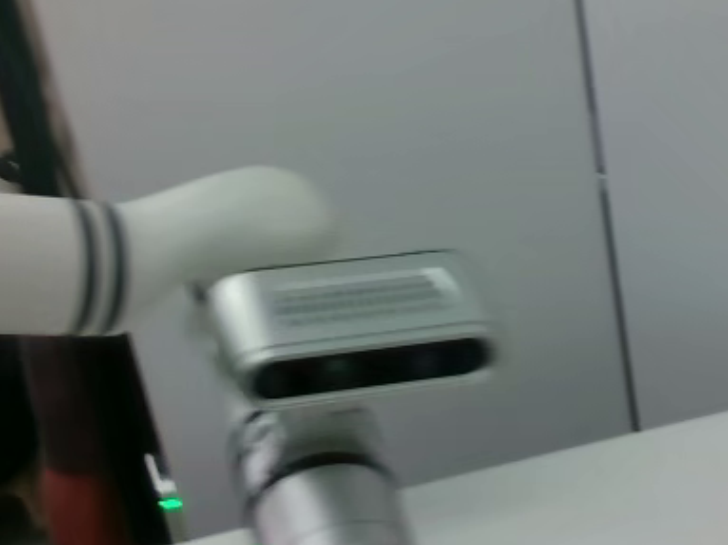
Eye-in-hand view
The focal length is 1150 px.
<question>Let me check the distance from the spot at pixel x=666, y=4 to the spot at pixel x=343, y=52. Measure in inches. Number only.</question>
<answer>9.6</answer>
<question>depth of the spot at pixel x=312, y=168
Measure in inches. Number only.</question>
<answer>35.3</answer>
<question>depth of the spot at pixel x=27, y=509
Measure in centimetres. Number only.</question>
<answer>286.9</answer>
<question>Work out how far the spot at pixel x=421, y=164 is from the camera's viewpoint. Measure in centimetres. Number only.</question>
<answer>90.2</answer>
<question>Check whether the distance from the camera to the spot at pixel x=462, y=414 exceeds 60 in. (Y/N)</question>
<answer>N</answer>
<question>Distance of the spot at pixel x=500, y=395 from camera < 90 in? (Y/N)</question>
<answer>Y</answer>
